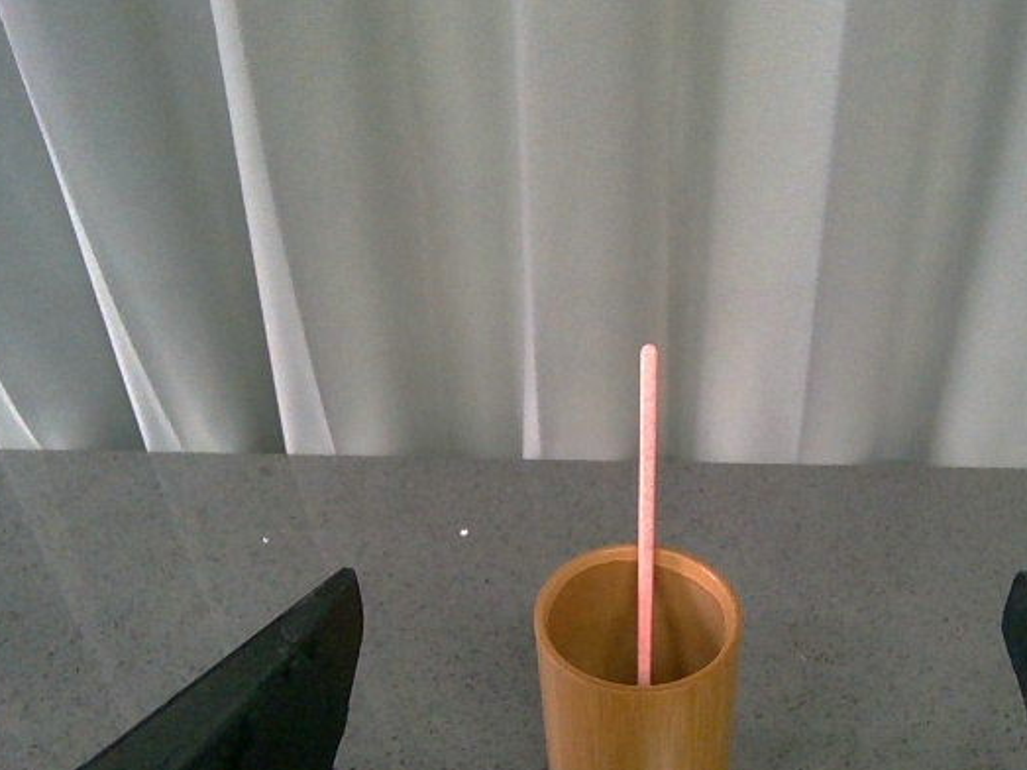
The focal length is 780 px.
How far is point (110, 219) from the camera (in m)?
0.549
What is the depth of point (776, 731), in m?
0.418
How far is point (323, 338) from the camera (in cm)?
59.8
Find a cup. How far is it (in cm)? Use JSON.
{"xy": [639, 755], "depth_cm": 29.6}
